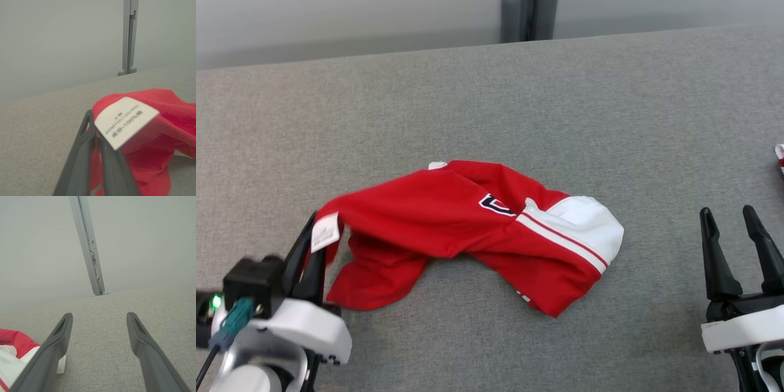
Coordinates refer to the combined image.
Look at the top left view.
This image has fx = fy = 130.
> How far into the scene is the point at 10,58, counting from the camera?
Approximately 22.4 inches.
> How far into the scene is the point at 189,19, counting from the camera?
Approximately 26.0 inches.
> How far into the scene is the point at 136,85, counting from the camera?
Approximately 14.5 inches.
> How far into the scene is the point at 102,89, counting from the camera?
Approximately 14.6 inches.
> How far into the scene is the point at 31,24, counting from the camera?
Approximately 20.5 inches.
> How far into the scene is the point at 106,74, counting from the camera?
Approximately 28.7 inches.
